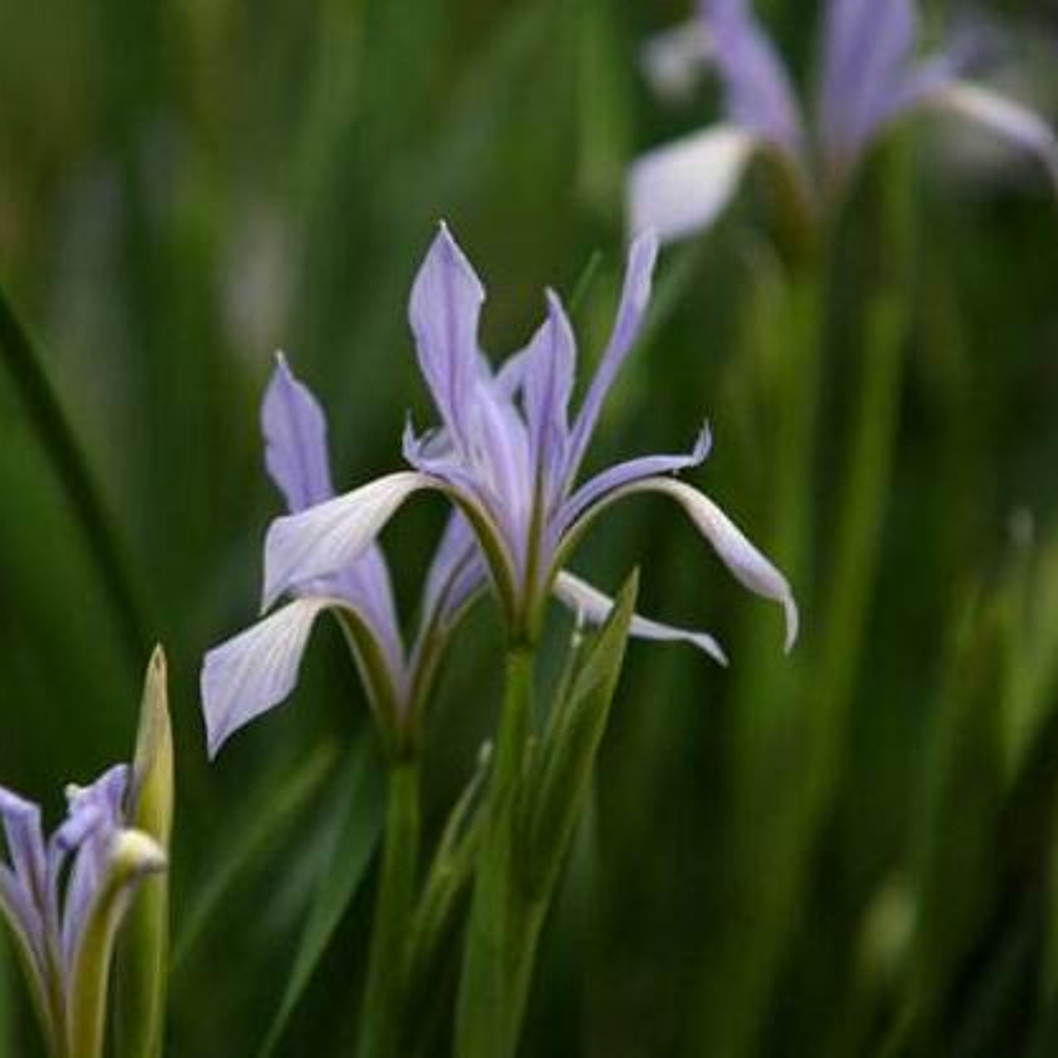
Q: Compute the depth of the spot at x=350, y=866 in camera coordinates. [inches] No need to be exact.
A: approx. 16 in
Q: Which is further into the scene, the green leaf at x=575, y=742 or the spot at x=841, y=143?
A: the spot at x=841, y=143
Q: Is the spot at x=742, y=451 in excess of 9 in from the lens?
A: yep
